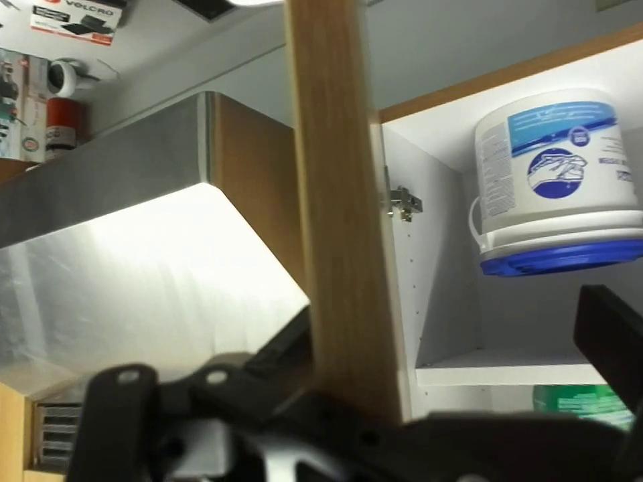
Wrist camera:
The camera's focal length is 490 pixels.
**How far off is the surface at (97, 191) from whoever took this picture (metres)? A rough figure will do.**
0.45

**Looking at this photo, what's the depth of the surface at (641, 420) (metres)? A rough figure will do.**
0.08

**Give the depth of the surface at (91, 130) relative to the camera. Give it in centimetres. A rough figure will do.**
148

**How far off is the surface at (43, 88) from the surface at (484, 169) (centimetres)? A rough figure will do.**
124

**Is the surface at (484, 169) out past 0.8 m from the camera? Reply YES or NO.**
NO

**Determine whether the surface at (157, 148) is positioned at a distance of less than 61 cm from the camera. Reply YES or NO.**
YES

